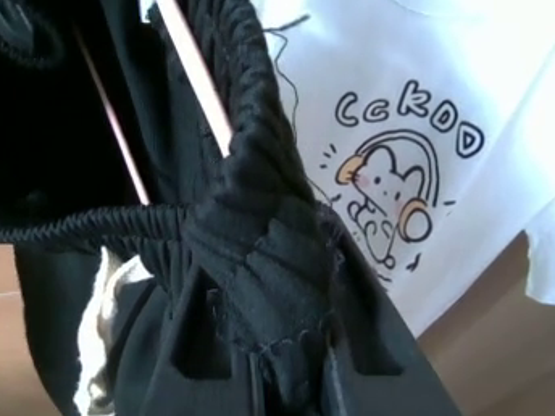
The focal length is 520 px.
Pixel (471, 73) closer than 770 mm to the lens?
Yes

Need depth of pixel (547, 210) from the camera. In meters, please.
0.60 m

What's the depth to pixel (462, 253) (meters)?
0.67 m

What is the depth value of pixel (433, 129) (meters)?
0.56 m

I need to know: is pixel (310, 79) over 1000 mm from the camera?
No

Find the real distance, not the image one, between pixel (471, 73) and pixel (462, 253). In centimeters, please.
24 cm

